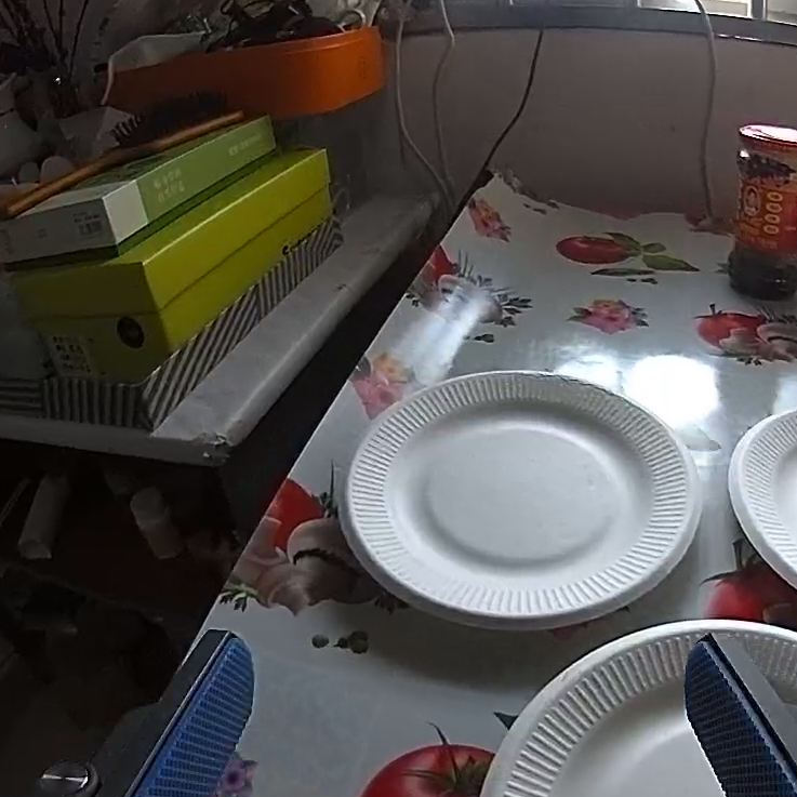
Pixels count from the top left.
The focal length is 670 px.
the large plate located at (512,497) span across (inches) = 6.7
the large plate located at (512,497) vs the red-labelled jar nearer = large plate
